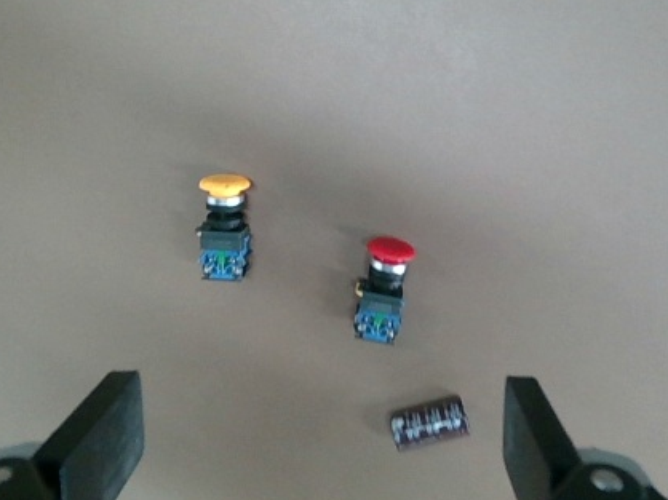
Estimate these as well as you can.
<question>sideways move needed to align with the red-capped button located at (x=385, y=289)?
(A) right: 26 millimetres
(B) left: 26 millimetres</question>
<answer>A</answer>
<question>From the wrist camera view, is the orange-capped button located at (x=226, y=224) on the gripper's left side?
(A) No
(B) Yes</question>
<answer>B</answer>
<question>In this wrist-cam shot, is the small dark cylinder on the left or the right side of the fingers?
(A) left
(B) right</question>
<answer>B</answer>
<question>Quick one: in the hand's frame, is the small dark cylinder up or down from the tool line, and how far?
(A) down: 188 millimetres
(B) up: 188 millimetres</question>
<answer>A</answer>
<question>How far forward along the tool axis does the orange-capped button located at (x=226, y=224) sit relative to the gripper's fingertips?
(A) 315 millimetres
(B) 193 millimetres
(C) 512 millimetres</question>
<answer>A</answer>
<question>So how far away from us is the red-capped button located at (x=385, y=289) in this picture?
(A) 920 millimetres
(B) 485 millimetres</question>
<answer>B</answer>
